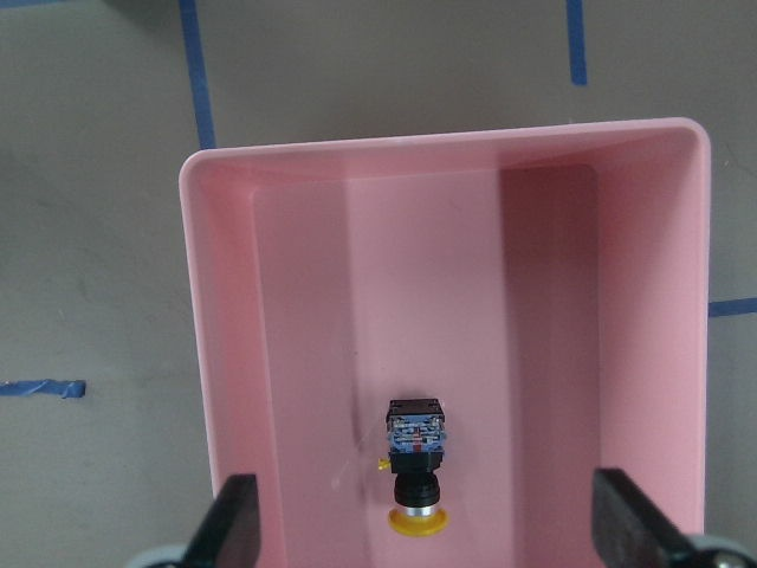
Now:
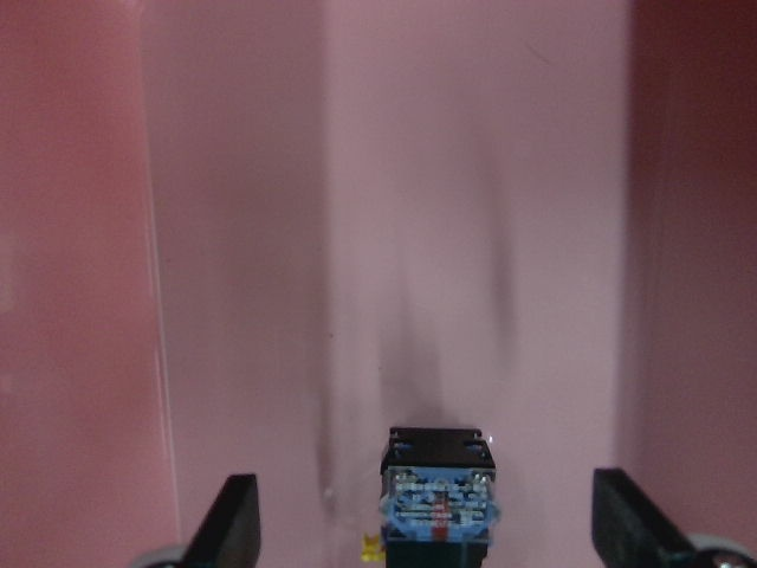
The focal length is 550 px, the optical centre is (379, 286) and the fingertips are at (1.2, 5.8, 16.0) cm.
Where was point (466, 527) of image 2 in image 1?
[430, 444]
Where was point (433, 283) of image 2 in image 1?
[409, 323]
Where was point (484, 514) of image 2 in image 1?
[438, 437]
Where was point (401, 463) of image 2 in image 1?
[396, 414]
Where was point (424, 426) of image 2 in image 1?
[408, 398]
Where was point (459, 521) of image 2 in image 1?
[426, 441]
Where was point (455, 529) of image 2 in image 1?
[425, 445]
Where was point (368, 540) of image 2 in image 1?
[381, 459]
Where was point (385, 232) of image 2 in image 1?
[382, 297]
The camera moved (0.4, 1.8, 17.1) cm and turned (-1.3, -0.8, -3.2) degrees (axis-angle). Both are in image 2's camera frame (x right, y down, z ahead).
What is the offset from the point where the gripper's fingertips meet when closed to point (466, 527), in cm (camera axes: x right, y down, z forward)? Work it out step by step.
Match in image 1: (430, 444)
Lens distortion: small
Corrected for the turn = (430, 444) rotated by (1.3, 0.8, 3.2) degrees = (429, 434)
Disparity in y = 434 − 527 = -93 px
Pixels from centre = 434 − 286 = 148 px
Depth = (focal length × move down − pixels from centre × move ahead) ÷ disparity = (550 × 1.8 − 148 × 17.1) ÷ (-93) = (990 − 2530.8) ÷ (-93) = -1540.8 ÷ (-93) = 16.6 cm
Right of the camera = (x − centre x) × depth ÷ focal length = (466 − 379) × 16.6 ÷ 550 = 2.6 cm
Down from the camera = (y − centre y) × depth ÷ focal length = (527 − 286) × 16.6 ÷ 550 = 7.3 cm
From the fingertips = (right, down, depth) − fingertips = (2.6, 7.3, 16.6) − (1.2, 5.8, 16.0) = (1.4, 1.5, 0.6) cm
Would closing now pinch that exact spot? maybe
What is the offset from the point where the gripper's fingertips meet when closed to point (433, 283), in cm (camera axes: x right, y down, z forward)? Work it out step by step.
Match in image 1: (409, 323)
Lens distortion: small
Corrected for the turn = (409, 323) rotated by (1.3, 0.8, 3.2) degrees = (415, 312)
Disparity in y = 312 − 283 = 29 px
Pixels from centre = 312 − 286 = 26 px
Depth = (focal length × move down − pixels from centre × move ahead) ÷ disparity = (550 × 1.8 − 26 × 17.1) ÷ 29 = (990 − 444.6) ÷ 29 = 545.4 ÷ 29 = 18.8 cm
Right of the camera = (x − centre x) × depth ÷ focal length = (433 − 379) × 18.8 ÷ 550 = 1.8 cm
Down from the camera = (y − centre y) × depth ÷ focal length = (283 − 286) × 18.8 ÷ 550 = -0.1 cm
From the fingertips = (right, down, depth) − fingertips = (1.8, -0.1, 18.8) − (1.2, 5.8, 16.0) = (0.6, -5.9, 2.8) cm
Would closing now pinch that exact spot? no
